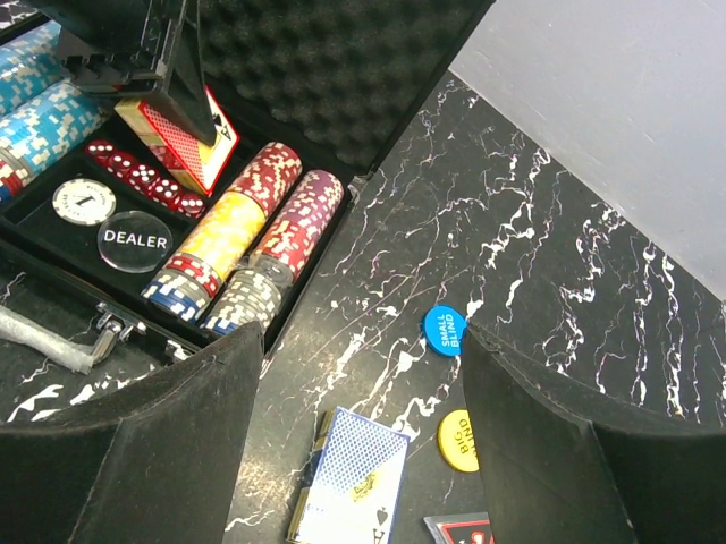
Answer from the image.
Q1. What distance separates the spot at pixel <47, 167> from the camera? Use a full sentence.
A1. In camera coordinates, the spot at pixel <47, 167> has a depth of 12.1 in.

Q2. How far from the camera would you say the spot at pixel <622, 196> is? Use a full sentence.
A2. The spot at pixel <622, 196> lies at roughly 26.3 in from the camera.

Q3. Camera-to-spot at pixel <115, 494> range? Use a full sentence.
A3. The range from the camera to the spot at pixel <115, 494> is 2.5 in.

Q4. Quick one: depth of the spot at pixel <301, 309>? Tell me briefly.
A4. The depth of the spot at pixel <301, 309> is 14.7 in.

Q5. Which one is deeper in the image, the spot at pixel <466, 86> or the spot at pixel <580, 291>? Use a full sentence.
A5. In this photo, of the spot at pixel <580, 291> and the spot at pixel <466, 86>, the more distant one is the spot at pixel <466, 86>.

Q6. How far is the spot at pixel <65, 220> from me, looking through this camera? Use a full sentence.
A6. The distance from the camera to the spot at pixel <65, 220> is 12.4 in.

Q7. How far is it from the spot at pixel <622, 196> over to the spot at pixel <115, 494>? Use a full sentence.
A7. The spot at pixel <115, 494> lies at a distance from the spot at pixel <622, 196> of about 29.8 in.

